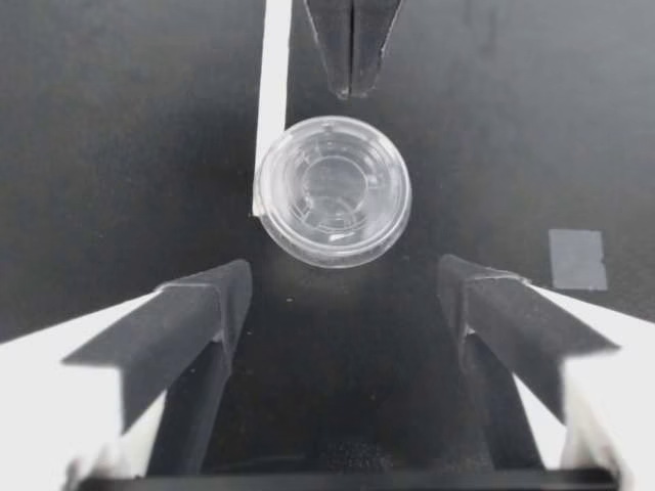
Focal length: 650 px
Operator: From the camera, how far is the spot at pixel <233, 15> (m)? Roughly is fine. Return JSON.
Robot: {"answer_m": 0.24}
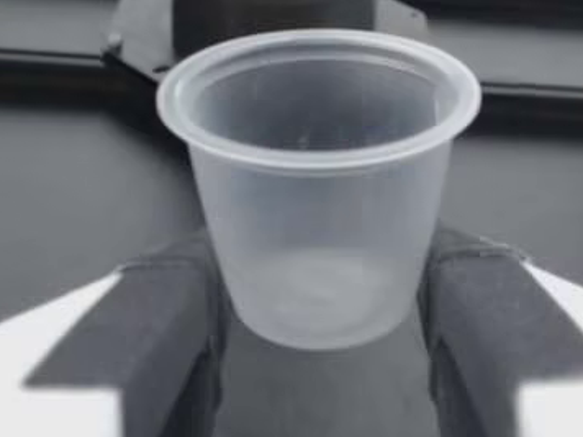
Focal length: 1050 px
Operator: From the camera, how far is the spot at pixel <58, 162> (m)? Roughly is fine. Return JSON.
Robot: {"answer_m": 0.56}
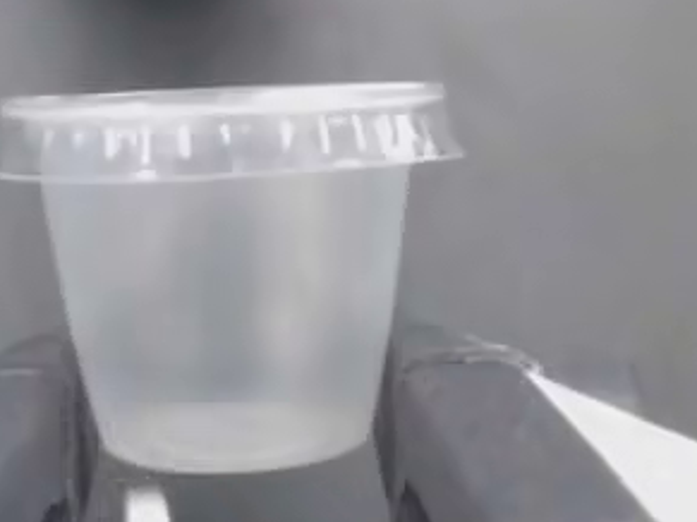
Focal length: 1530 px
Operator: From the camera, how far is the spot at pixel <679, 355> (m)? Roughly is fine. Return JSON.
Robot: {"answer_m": 0.37}
